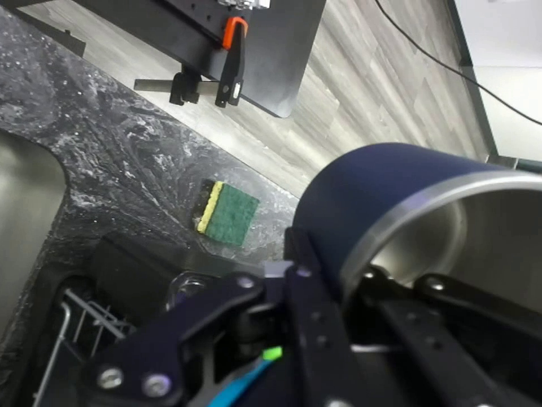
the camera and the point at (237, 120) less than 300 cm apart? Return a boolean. True
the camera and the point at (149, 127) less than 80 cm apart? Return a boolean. True
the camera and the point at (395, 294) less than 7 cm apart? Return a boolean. False
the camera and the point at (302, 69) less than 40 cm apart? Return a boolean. False
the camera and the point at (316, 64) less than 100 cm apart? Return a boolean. False
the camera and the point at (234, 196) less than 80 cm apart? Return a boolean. True
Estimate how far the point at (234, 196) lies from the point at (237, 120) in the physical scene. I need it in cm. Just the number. 134.3
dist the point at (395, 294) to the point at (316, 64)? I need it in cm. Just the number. 218.4
